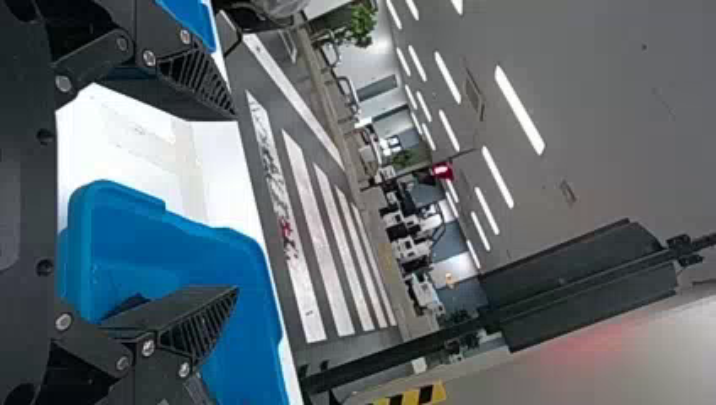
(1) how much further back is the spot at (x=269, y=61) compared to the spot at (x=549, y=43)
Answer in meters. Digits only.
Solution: 1.29
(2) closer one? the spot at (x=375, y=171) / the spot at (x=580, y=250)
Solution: spot at (x=580, y=250)
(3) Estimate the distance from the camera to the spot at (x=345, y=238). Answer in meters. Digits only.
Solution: 4.87
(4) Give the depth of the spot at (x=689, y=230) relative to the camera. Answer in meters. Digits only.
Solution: 2.50
